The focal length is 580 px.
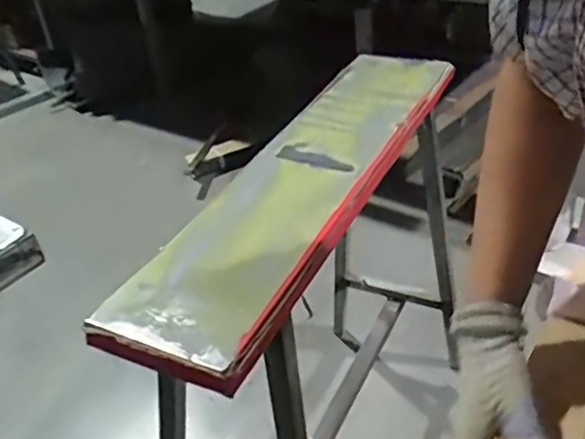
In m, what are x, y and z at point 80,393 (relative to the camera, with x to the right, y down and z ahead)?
(-0.631, 0.518, 1.739)

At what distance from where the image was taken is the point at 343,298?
1626 mm

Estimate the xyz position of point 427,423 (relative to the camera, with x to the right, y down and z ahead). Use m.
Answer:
(0.325, 0.489, 1.405)

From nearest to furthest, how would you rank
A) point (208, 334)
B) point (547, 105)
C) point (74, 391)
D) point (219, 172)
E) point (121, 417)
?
1. point (547, 105)
2. point (208, 334)
3. point (121, 417)
4. point (74, 391)
5. point (219, 172)

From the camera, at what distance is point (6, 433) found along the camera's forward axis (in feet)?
5.085

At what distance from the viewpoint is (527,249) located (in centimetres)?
47.9

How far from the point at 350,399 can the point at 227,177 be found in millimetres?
1491

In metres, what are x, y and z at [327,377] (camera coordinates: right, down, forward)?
(0.095, 0.435, 1.611)

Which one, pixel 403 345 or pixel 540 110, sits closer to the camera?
pixel 540 110

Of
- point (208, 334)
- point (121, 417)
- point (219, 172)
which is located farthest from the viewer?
point (219, 172)

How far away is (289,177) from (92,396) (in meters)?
1.168

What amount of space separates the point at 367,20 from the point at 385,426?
1616 millimetres

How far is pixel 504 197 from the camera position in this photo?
1.590ft

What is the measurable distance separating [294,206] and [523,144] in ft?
1.149

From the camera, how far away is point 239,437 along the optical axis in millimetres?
1442

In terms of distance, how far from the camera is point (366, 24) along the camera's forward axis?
2337 millimetres

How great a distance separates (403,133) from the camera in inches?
35.92

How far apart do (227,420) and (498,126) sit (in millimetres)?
1165

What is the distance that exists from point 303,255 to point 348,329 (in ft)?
3.297

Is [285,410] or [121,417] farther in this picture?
[121,417]

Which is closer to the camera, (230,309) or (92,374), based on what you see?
(230,309)

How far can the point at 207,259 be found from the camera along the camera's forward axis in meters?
0.708

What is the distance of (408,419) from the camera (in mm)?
1380
